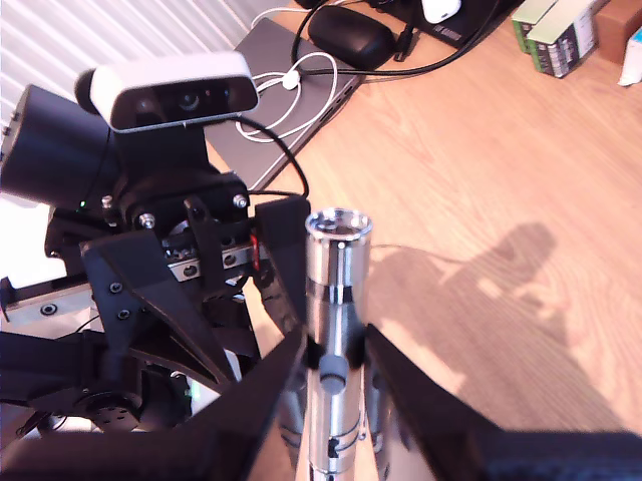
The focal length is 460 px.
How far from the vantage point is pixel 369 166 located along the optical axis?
22.02 inches

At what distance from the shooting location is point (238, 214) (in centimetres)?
24.1

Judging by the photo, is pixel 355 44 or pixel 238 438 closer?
pixel 238 438

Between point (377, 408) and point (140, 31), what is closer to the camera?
point (377, 408)

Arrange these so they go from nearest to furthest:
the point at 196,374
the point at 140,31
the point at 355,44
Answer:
the point at 196,374 < the point at 355,44 < the point at 140,31

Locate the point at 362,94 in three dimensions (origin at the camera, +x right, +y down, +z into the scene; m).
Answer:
(0.049, -0.200, 0.624)

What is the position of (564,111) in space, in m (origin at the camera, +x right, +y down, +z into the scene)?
(0.235, -0.128, 0.456)

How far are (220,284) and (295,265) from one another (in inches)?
1.94

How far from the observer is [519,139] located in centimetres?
46.8

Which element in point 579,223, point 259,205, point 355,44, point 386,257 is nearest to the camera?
point 259,205

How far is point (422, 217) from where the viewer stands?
0.486m

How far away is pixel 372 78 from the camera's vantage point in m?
0.627

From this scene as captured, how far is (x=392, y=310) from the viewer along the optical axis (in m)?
0.456

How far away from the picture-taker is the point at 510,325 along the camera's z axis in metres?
0.392

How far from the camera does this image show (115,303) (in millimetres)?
202

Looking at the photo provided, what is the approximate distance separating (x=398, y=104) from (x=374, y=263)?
0.219 m

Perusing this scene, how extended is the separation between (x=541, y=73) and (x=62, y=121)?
0.461 meters

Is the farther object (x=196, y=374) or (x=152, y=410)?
(x=152, y=410)

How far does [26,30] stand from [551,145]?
76.8 centimetres

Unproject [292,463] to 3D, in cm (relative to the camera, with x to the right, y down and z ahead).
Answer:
(-0.8, 5.1, 10.5)

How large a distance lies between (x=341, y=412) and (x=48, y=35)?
83.5 cm

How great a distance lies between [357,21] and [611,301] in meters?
0.478

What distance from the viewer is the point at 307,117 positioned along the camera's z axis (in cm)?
64.1
